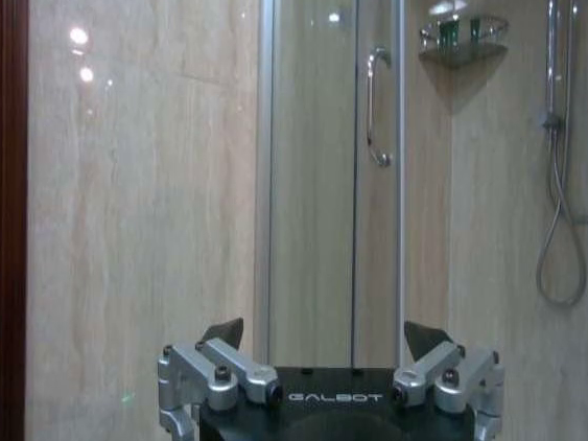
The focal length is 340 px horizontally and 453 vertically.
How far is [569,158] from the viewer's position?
1.004 metres

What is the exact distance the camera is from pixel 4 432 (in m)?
0.687

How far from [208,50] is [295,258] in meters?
0.455

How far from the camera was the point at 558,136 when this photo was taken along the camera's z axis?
102.1cm

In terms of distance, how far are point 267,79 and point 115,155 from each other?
1.330ft

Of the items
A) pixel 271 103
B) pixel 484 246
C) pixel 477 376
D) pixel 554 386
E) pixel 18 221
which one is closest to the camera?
pixel 477 376

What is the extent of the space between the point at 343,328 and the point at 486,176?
2.914ft

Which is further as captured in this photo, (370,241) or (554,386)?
(554,386)

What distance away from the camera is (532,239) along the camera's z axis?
3.539ft

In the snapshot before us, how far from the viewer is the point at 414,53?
1231mm

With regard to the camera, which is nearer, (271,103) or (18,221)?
(18,221)

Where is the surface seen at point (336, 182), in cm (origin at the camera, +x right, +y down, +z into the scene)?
(8.5, -5.7, 65.9)

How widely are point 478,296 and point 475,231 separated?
0.179 metres

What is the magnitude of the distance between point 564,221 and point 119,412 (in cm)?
128.9

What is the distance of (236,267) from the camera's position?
91.6cm

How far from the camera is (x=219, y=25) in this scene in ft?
2.916

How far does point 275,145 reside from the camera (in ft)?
3.062

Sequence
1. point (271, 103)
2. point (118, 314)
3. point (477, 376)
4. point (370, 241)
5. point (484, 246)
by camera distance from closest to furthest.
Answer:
point (477, 376) → point (370, 241) → point (118, 314) → point (271, 103) → point (484, 246)

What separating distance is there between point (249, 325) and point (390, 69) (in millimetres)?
593

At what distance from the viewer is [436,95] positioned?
130.2 centimetres

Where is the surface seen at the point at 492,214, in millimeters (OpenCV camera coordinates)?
(717, -17, 1193)

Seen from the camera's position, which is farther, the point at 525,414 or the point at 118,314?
the point at 525,414

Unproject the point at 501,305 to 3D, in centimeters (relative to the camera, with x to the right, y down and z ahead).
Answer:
(72.1, 22.0, 114.5)
